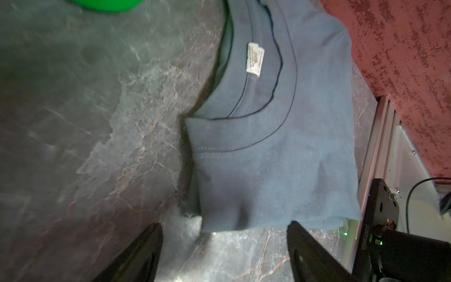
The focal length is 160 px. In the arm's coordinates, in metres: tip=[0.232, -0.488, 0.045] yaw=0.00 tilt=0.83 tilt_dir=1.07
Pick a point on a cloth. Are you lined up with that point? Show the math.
Cloth: at (270, 129)
Going straight down, the gripper lands at: (216, 224)
Gap right in the picture ≈ 0.049 m
Gap up in the picture ≈ 0.067 m
Picture right, in the arm's axes = (cos(yaw), sin(yaw)) = (cos(0.00), sin(0.00)) = (1.000, 0.000)
Picture up, in the arm's axes = (-sin(yaw), cos(yaw)) = (0.000, 1.000)
Move = gap right × picture right + gap up × picture up = 0.049 × (1.000, 0.000) + 0.067 × (0.000, 1.000) = (0.049, 0.067) m
New position = tip + move = (0.232, -0.488) + (0.049, 0.067) = (0.281, -0.421) m
Length of the move = √(0.049² + 0.067²) = 0.083 m
Lined up (within 0.02 m)? 0.083 ≥ 0.02, so no
